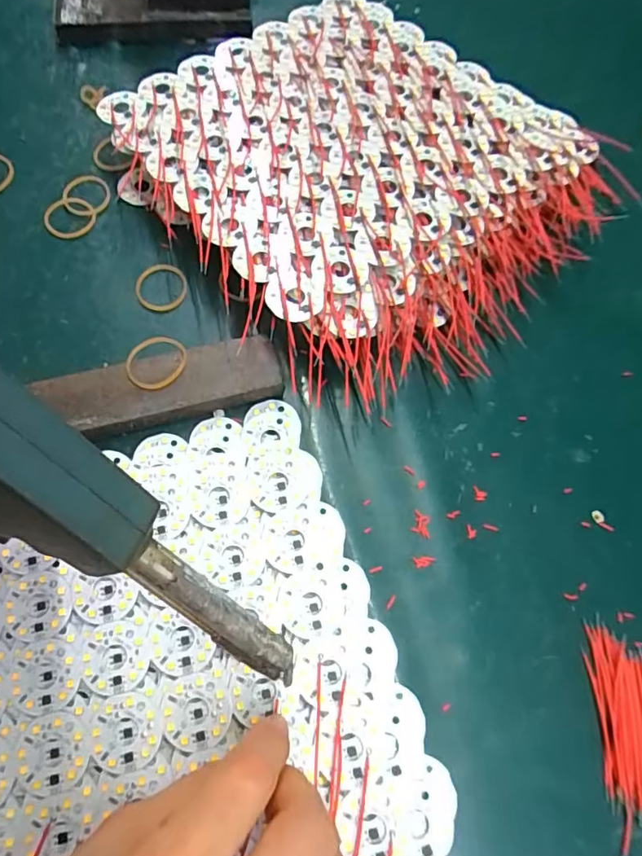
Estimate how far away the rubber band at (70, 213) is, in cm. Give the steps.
Edge pixels: (43, 216), (97, 216)
Physical size: about 3.5 cm
Size in pixels = 97 - 43 = 54 px
Focal length: about 550 px
Distance from the camera = focal length * physical size / size in pixels = 550 * 3.5 / 54 = 35.6 cm
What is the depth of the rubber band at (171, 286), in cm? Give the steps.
Edge pixels: (134, 288), (188, 288)
Physical size: about 3.3 cm
Size in pixels = 188 - 134 = 54 px
Distance from the camera = focal length * physical size / size in pixels = 550 * 3.3 / 54 = 33.6 cm
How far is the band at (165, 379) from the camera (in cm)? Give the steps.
Edge pixels: (124, 364), (187, 364)
Physical size: about 3.4 cm
Size in pixels = 187 - 124 = 63 px
Distance from the camera = focal length * physical size / size in pixels = 550 * 3.4 / 63 = 29.7 cm
